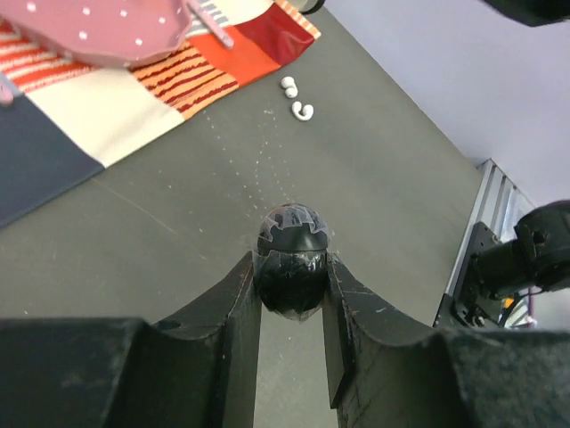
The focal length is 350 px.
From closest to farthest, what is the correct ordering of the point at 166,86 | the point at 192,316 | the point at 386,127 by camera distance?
the point at 192,316
the point at 166,86
the point at 386,127

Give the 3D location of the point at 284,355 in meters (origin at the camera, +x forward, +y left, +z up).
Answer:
(0.290, 0.004, -0.118)

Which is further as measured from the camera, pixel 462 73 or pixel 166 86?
pixel 462 73

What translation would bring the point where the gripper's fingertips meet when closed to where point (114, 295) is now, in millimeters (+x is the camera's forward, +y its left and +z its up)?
(97, 126, -38)

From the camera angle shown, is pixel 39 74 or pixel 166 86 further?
pixel 166 86

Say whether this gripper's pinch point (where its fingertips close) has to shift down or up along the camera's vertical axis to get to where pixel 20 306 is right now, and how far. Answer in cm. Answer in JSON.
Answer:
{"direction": "down", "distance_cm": 3.8}

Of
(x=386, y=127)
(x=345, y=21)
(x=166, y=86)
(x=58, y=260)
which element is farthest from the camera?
(x=345, y=21)

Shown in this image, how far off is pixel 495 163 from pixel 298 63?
45.3 cm

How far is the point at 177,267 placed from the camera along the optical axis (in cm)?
27.8

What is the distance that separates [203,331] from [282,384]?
0.238 metres

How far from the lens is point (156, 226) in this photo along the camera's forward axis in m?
0.285

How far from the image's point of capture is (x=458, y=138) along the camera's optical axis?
69.3 cm

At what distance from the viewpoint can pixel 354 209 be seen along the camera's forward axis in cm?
41.7

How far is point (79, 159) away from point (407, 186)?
403mm

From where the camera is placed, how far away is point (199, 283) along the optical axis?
0.923 ft

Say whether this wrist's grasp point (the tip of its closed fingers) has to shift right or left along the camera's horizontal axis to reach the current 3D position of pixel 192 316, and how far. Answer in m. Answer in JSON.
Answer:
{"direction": "left", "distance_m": 0.023}

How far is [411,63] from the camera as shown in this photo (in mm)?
657

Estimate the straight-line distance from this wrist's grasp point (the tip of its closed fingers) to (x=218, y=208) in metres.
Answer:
0.187

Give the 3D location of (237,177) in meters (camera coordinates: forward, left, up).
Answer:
(0.350, 0.052, 0.037)

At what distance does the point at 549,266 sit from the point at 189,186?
385 millimetres

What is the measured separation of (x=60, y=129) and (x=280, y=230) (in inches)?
10.06

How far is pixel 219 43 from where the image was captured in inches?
16.72

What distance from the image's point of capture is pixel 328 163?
1.413 feet

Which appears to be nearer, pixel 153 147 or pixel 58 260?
pixel 58 260

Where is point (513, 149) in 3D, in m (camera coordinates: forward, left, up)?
(0.654, -0.425, 0.124)

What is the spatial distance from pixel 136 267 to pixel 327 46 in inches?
18.61

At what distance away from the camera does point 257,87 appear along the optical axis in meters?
0.428
